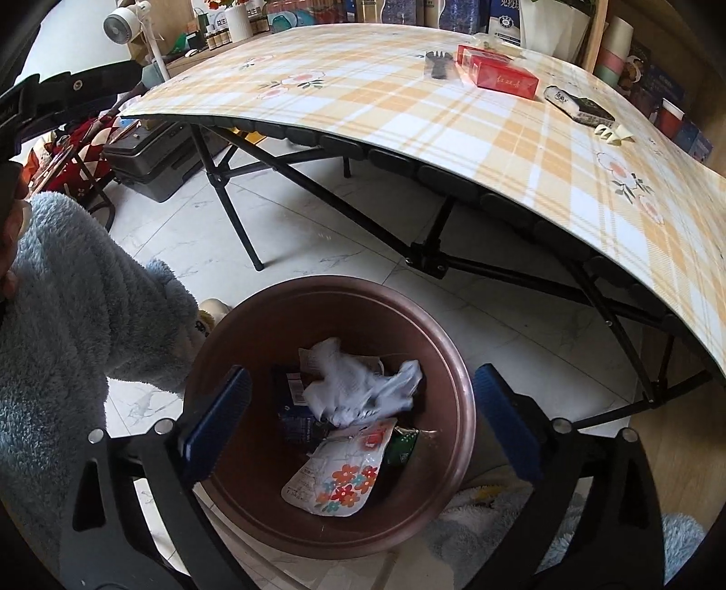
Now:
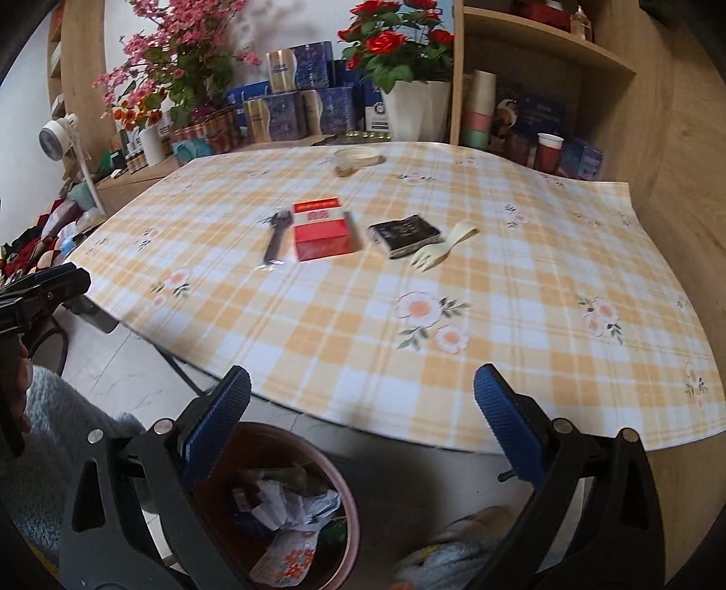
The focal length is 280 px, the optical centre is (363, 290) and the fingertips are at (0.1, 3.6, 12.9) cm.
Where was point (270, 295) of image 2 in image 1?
[452, 99]
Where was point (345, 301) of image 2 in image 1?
[547, 131]
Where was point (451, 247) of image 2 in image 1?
[622, 139]
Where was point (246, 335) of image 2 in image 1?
[431, 120]
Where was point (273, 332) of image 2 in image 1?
[470, 127]
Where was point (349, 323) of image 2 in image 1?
[560, 150]
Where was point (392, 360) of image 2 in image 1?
[614, 200]
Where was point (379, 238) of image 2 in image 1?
[565, 96]
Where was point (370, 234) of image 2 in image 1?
[550, 93]
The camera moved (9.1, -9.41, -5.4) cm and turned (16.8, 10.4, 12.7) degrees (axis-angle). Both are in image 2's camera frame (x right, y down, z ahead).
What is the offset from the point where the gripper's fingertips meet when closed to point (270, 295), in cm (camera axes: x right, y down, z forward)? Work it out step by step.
Same point in image 1: (452, 99)
Lens distortion: too large to triangulate
Estimated depth ≈ 24.9 cm
Right of the camera ≈ -8.6 cm
Down from the camera ≈ 0.4 cm
Offset = (right, down, depth) − fingertips = (-8.6, 0.4, 24.9) − (0.1, 3.6, 12.9) = (-8.7, -3.2, 12.0) cm
Would closing now pinch that exact spot? no
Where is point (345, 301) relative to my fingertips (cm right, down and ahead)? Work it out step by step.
Same point in image 1: (547, 131)
Lens distortion: too large to triangulate
Estimated depth ≈ 24.1 cm
Right of the camera = (x − centre x) × depth / focal length = (345 − 363) × 24.1 / 280 = -1.5 cm
Down from the camera = (y − centre y) × depth / focal length = (301 − 290) × 24.1 / 280 = 0.9 cm
Offset = (right, down, depth) − fingertips = (-1.5, 0.9, 24.1) − (0.1, 3.6, 12.9) = (-1.6, -2.7, 11.2) cm
Would closing now pinch that exact spot? no
